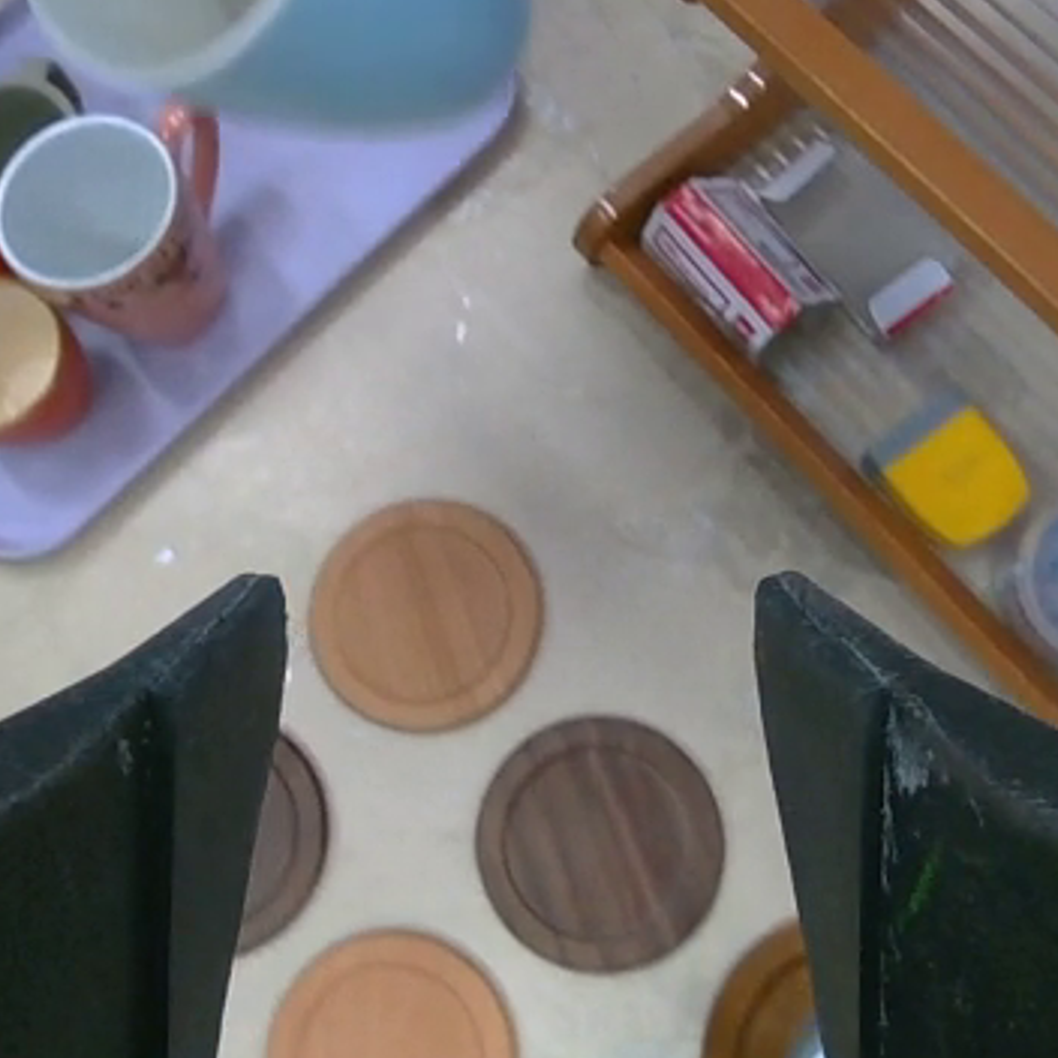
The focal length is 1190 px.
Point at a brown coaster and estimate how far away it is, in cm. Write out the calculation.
Position in the image: (599, 843)
Opposite edges: (601, 719), (601, 969)
Size in the image = 969 - 719 = 250 px
True size ≈ 8.8 cm
Depth = focal length · true size / size in the image = 1190 · 8.8 / 250 = 41.9 cm
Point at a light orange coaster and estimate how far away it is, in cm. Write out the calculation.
Position in the image: (425, 620)
Opposite edges: (311, 617), (542, 617)
Size in the image = 542 - 311 = 231 px
True size ≈ 9.0 cm
Depth = focal length · true size / size in the image = 1190 · 9.0 / 231 = 46.4 cm
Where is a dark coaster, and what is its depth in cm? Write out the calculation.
Position in the image: (290, 843)
Opposite edges: (272, 936), (308, 759)
Size in the image = √((308 - 272)² + (936 - 759)²) = 181 px
True size ≈ 6.5 cm
Depth = focal length · true size / size in the image = 1190 · 6.5 / 181 = 42.7 cm
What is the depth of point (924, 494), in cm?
43.7
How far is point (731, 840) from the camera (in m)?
0.43
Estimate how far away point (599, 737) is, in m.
0.44
